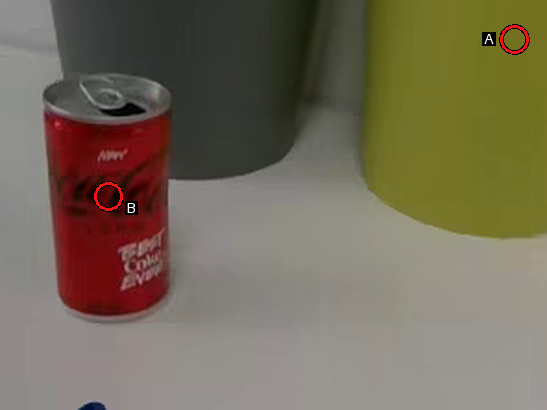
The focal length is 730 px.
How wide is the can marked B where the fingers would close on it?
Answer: Approx. 4.8 centimetres.
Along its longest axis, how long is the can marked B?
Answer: Approx. 11.1 centimetres.
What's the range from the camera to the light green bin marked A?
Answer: Approx. 39.7 centimetres.
